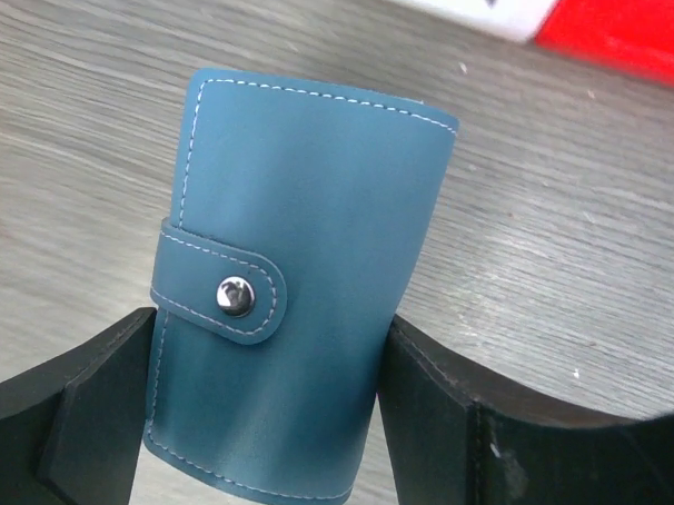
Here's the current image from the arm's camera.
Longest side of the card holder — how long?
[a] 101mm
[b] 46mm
a
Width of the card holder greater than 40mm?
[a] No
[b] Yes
b
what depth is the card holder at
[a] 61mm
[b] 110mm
b
